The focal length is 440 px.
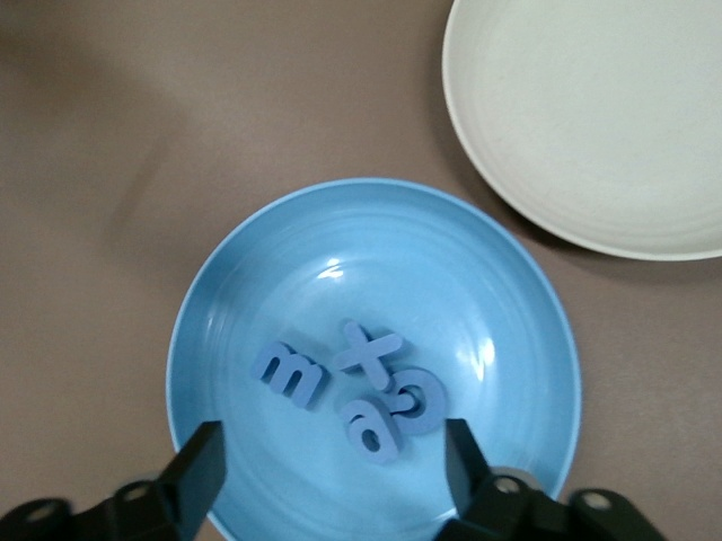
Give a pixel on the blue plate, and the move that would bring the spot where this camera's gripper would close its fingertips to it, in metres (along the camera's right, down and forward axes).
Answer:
(337, 258), offset (-0.003, -0.067, 0.075)

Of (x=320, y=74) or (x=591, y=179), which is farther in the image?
(x=320, y=74)

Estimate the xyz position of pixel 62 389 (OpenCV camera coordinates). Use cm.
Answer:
(-18.4, 7.2, 26.4)

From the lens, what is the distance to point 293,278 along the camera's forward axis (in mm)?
241

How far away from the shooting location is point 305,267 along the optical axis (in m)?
0.241

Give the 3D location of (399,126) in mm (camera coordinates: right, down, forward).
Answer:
(21, -83, 247)

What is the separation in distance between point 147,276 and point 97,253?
3.9 cm

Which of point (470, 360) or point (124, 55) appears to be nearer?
point (470, 360)

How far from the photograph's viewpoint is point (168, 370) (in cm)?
22.3

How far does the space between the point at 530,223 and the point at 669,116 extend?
0.088 meters

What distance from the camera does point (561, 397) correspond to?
0.199 meters

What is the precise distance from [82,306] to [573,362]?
10.96 inches

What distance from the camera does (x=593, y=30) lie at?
232mm

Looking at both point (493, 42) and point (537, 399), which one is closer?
point (537, 399)

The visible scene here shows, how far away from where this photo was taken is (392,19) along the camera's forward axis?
255 millimetres

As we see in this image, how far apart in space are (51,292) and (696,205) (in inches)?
14.51

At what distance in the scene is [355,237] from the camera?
23.6cm

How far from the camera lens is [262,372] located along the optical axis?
0.233 m
